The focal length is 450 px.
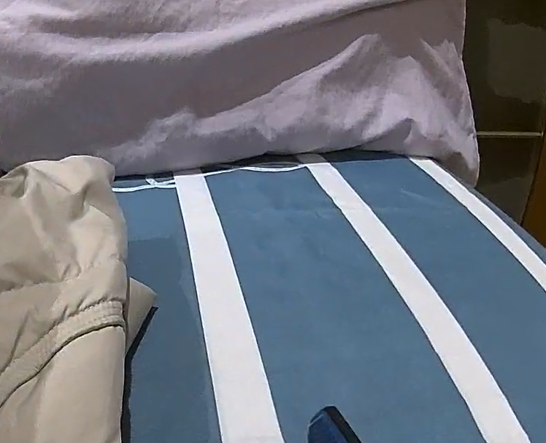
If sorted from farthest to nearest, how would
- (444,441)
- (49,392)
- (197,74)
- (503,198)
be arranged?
(503,198)
(197,74)
(444,441)
(49,392)

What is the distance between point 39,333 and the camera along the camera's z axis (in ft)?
0.49

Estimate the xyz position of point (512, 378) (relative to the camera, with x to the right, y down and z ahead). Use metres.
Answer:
(0.145, 0.080, 0.224)

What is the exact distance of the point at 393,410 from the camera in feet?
0.67

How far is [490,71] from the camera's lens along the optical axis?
1.09 meters

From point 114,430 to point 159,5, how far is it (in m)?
0.36

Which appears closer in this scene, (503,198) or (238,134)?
(238,134)

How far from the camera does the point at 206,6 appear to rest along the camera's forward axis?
392mm

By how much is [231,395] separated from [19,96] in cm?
32.6

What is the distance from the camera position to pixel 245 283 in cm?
28.4

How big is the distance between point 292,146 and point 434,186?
5.79 inches

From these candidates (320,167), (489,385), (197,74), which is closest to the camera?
(489,385)

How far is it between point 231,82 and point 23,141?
0.20 m

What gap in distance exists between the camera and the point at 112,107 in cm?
38.1

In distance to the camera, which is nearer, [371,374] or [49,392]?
[49,392]

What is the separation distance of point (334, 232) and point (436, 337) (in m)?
0.12

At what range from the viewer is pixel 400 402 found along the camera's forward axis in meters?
0.21

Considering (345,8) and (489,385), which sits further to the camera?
(345,8)

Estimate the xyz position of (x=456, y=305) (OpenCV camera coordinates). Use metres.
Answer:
(0.124, 0.049, 0.277)

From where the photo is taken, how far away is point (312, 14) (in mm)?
421

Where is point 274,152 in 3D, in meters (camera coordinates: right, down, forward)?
(0.003, -0.069, 0.447)

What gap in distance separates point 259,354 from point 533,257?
0.26 metres

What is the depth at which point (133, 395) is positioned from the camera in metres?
0.20
